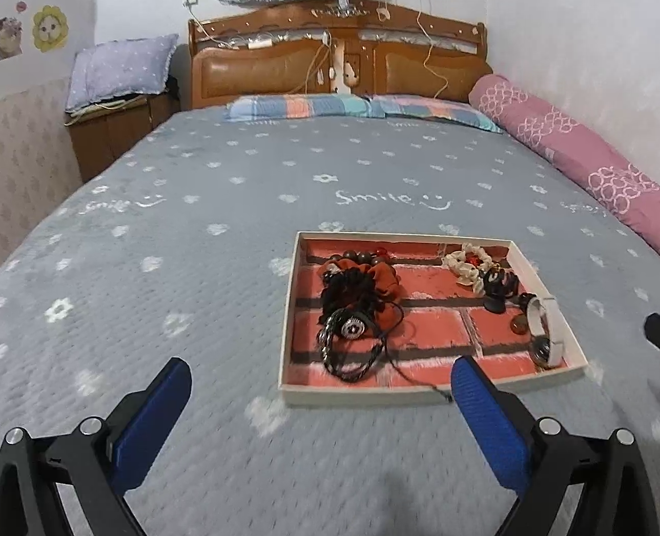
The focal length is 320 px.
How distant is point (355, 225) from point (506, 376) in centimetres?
33.1

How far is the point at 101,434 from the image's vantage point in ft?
0.194

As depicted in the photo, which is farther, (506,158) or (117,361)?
(506,158)

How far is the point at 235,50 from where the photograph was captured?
4.668ft

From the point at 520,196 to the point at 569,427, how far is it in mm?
608

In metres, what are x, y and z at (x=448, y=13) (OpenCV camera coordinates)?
(0.751, -1.584, 1.389)

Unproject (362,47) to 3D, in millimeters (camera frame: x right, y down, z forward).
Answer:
(190, -1231, 1459)

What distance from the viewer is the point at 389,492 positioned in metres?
0.203

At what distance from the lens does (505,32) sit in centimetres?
125.8

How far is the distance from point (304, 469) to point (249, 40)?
6.397ft

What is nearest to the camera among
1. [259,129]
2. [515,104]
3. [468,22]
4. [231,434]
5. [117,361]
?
[231,434]

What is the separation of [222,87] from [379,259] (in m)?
1.571

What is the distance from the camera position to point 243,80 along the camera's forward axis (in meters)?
1.458

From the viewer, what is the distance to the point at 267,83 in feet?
4.831

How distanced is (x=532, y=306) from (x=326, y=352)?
0.834ft

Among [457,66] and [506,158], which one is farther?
[457,66]

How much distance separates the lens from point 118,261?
16.60 inches

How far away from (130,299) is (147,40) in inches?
69.59

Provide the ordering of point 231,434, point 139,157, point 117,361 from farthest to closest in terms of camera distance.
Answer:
point 139,157, point 117,361, point 231,434

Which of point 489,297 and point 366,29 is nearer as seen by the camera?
point 489,297

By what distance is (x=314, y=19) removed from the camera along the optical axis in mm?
1394

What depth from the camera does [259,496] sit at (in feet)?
0.648

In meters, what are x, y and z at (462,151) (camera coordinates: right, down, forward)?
(0.447, -0.390, 0.951)
